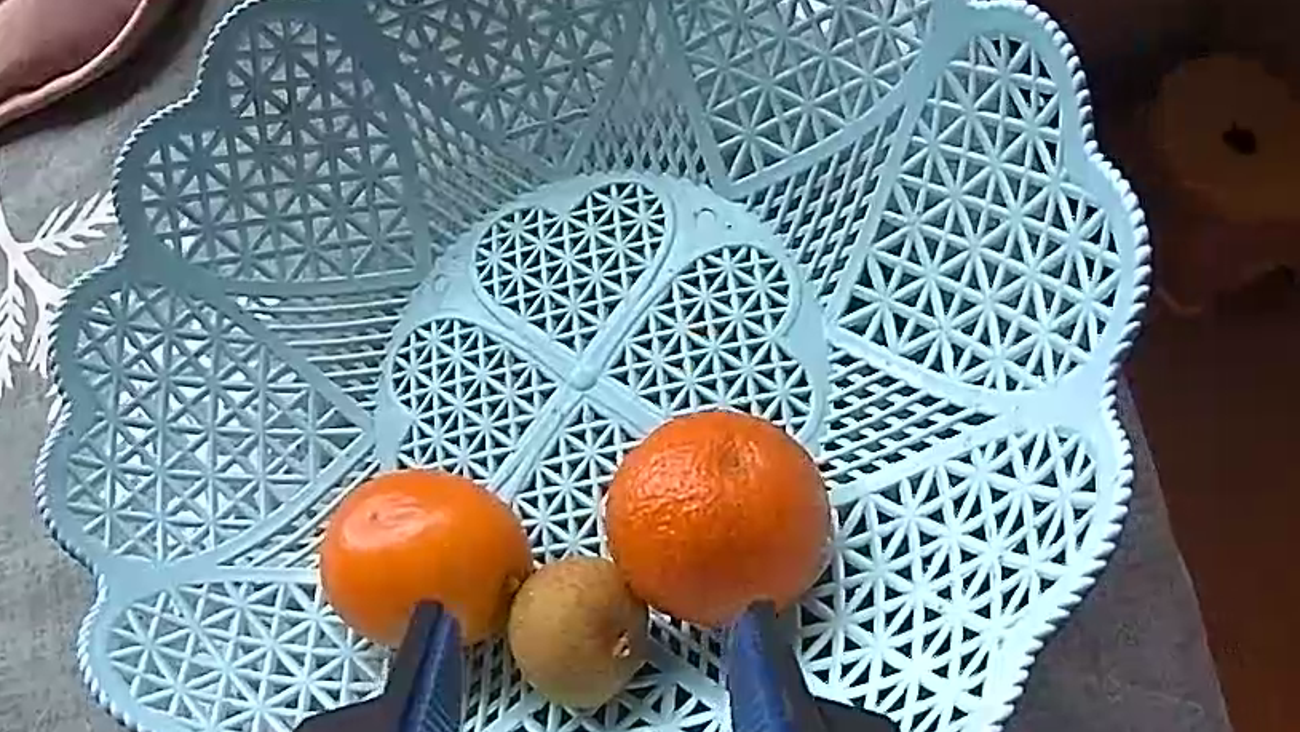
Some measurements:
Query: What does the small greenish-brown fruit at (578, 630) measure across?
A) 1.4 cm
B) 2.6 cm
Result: B
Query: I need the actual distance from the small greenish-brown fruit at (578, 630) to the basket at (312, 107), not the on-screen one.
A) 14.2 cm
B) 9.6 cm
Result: A
